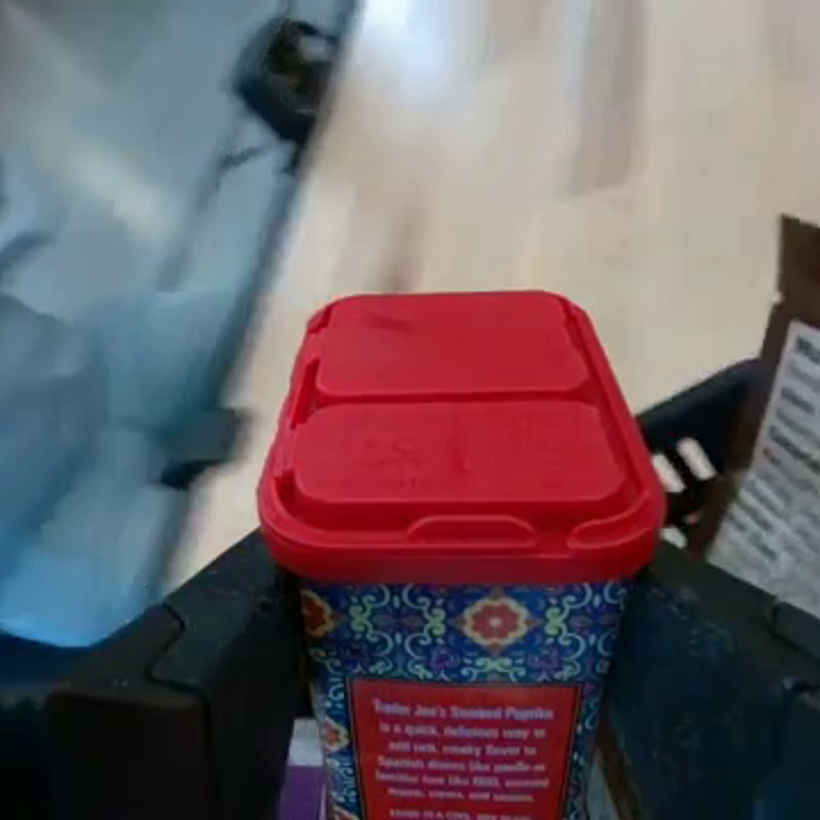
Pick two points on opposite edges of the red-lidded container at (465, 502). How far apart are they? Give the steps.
True size ≈ 4.0 cm
Edge pixels: (276, 555), (650, 555)
Apparent size = 650 - 276 = 374 px
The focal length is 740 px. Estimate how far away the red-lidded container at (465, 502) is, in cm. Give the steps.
Distance = focal length * true size / apparent size = 740 * 4.0 / 374 = 7.9 cm
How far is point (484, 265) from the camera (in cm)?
27.5
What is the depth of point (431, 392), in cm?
9.4
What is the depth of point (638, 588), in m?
0.082
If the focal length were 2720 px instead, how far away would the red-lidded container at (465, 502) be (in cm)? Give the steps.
Distance = focal length * true size / apparent size = 2720 * 4.0 / 374 = 29.1 cm
